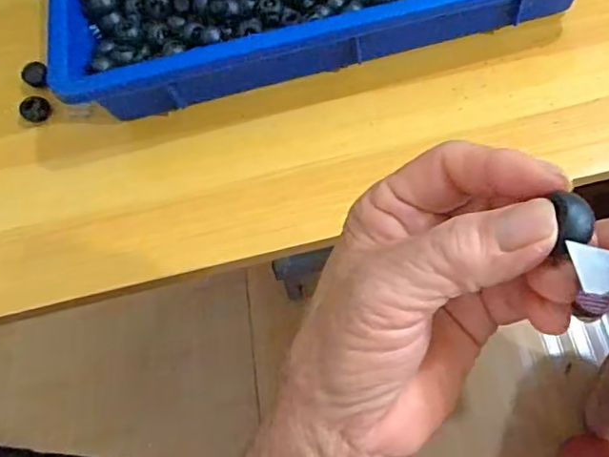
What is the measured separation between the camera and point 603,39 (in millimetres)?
353

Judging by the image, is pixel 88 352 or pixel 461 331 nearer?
pixel 461 331

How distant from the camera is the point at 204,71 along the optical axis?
0.361 meters

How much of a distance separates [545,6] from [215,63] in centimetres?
23.0

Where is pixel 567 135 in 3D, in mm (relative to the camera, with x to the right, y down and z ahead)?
(175, -61, 331)

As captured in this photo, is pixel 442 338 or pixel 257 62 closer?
pixel 442 338

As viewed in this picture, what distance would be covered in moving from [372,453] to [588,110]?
26.9cm

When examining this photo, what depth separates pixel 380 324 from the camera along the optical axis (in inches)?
6.39

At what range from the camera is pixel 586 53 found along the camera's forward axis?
0.351 meters

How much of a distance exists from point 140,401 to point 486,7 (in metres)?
0.697

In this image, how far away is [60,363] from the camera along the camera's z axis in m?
0.862

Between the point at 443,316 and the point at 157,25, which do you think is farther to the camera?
the point at 157,25

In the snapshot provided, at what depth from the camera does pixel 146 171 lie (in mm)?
394

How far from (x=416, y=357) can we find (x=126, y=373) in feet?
2.394

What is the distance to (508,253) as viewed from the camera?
5.72 inches

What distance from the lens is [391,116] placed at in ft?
1.191

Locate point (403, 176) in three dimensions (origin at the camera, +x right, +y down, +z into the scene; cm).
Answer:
(3.6, -1.9, 19.1)

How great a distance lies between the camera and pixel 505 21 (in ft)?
1.138

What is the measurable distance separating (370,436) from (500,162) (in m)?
0.099

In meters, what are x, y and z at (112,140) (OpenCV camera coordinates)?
(-0.128, -0.064, 0.400)

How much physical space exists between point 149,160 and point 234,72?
8.7 centimetres

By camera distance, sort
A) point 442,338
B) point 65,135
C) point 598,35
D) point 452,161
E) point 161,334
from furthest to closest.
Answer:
point 161,334 > point 65,135 > point 598,35 > point 442,338 > point 452,161

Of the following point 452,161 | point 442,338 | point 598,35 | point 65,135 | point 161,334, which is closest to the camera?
point 452,161
